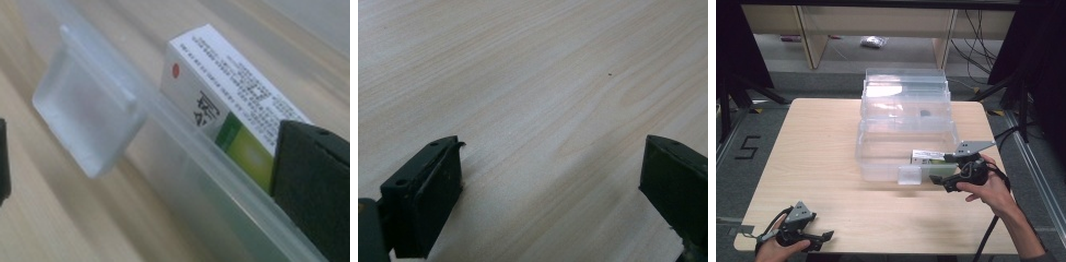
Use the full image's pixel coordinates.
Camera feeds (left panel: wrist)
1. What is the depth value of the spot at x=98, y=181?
24.2 cm.
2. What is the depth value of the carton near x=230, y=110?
16.7 cm.
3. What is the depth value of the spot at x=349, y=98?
31.1 cm.
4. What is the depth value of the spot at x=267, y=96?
17.2 cm.
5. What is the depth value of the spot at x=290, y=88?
30.8 cm.
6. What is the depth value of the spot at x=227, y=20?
33.9 cm.
